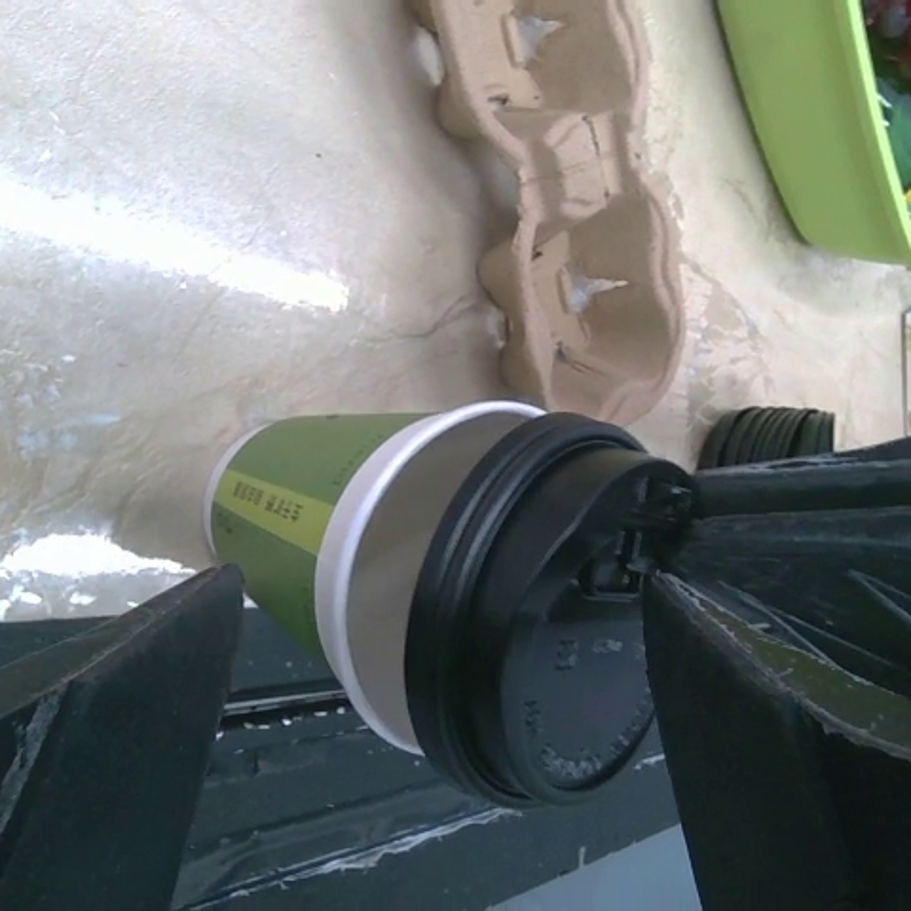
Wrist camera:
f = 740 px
Give the distance from the end effector fingertips to the black lid. [mm] -> 23
